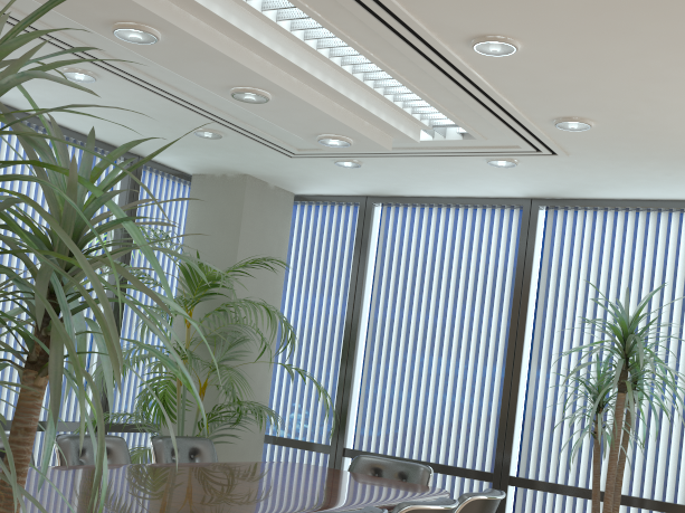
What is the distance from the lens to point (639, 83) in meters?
5.06

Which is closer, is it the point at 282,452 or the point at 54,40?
the point at 54,40

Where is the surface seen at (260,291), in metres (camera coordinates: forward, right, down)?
(8.82, -0.73, 0.31)

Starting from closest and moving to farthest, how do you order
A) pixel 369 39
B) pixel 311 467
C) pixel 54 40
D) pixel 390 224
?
pixel 369 39 < pixel 54 40 < pixel 311 467 < pixel 390 224

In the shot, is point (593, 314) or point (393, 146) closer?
point (393, 146)

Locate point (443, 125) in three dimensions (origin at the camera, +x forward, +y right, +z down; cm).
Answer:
(634, 63, -82)

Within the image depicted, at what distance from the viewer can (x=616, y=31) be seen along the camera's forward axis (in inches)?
174

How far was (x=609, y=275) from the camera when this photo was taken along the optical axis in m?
7.95

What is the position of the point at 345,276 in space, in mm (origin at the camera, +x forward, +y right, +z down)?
(9076, 28, 188)

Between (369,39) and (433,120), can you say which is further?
(433,120)

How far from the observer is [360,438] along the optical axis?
28.7 feet

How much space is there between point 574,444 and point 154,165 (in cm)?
414

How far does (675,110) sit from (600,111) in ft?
1.28

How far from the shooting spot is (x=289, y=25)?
485 centimetres

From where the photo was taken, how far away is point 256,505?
464cm

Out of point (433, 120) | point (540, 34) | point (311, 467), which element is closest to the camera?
point (540, 34)

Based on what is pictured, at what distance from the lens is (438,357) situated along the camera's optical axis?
8.52 meters

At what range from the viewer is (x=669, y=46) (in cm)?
451

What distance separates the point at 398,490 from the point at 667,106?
8.95ft

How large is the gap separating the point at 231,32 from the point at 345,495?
102 inches

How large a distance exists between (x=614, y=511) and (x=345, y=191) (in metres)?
3.58

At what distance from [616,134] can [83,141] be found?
402cm

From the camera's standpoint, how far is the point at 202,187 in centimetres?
876
